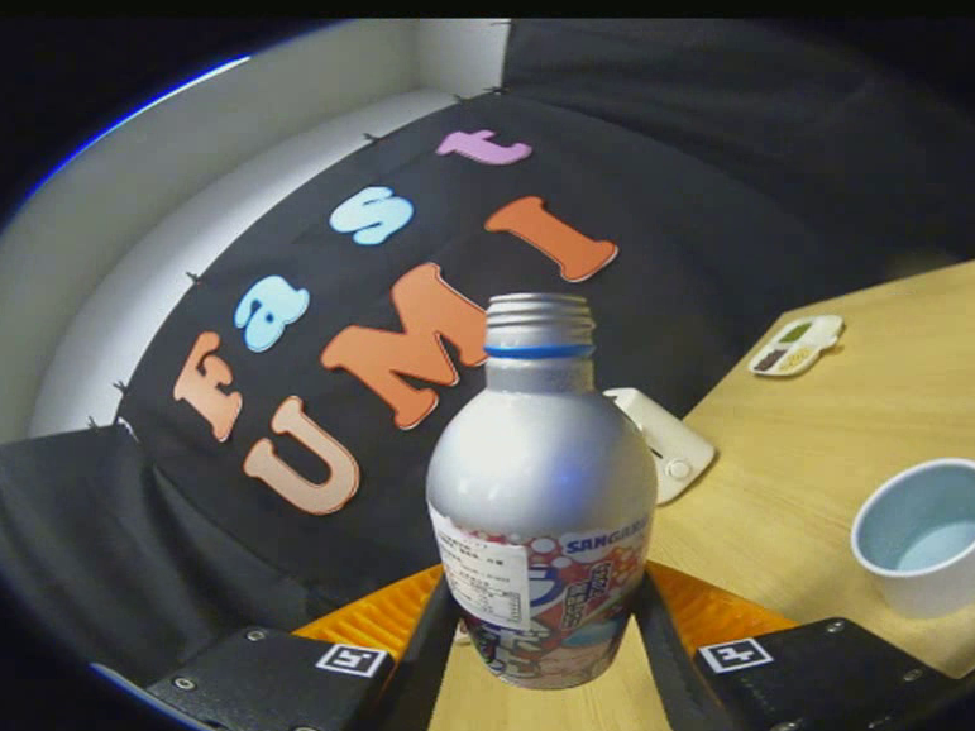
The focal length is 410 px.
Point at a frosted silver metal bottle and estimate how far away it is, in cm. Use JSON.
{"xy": [540, 477], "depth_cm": 9.1}
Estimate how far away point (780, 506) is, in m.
0.313
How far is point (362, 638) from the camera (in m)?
0.086
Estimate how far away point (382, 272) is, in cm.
77.8
